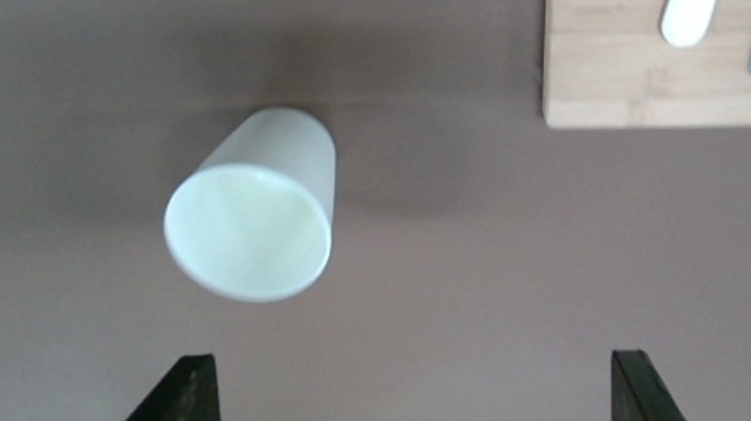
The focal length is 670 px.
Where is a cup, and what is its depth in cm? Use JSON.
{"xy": [275, 244], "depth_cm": 35.1}
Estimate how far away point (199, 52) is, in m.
0.355
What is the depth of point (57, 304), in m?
0.430
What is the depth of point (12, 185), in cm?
39.0
